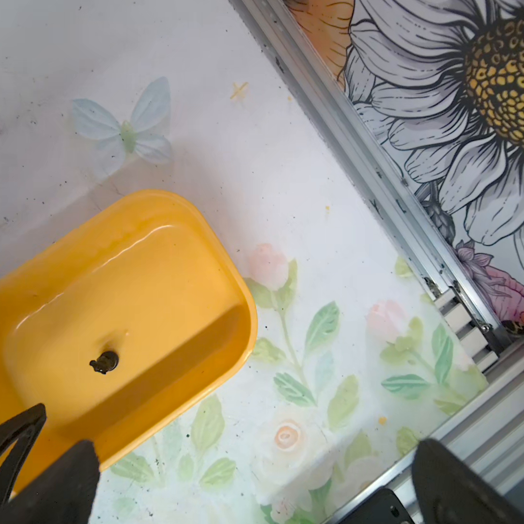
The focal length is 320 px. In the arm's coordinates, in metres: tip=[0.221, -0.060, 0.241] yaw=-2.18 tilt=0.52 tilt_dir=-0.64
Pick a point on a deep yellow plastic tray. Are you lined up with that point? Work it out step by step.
Deep yellow plastic tray: pixel (137, 288)
Going straight down, the gripper lands at: (249, 349)
Gap right in the image ≈ -0.112 m
Gap up in the image ≈ 0.046 m
Image right, in the arm's axes = (cos(yaw), sin(yaw)) = (cos(-2.18), sin(-2.18)) = (-0.572, -0.820)
Image up, in the arm's axes = (-sin(yaw), cos(yaw)) = (0.820, -0.572)
Move = gap right × image right + gap up × image up = -0.112 × (-0.572, -0.820) + 0.046 × (0.820, -0.572) = (0.102, 0.066) m
Goal = tip + move = (0.221, -0.060) + (0.102, 0.066) = (0.323, 0.006) m
Length of the move = √(0.102² + 0.066²) = 0.121 m
Lined up (within 0.02 m)? 0.121 ≥ 0.02, so no
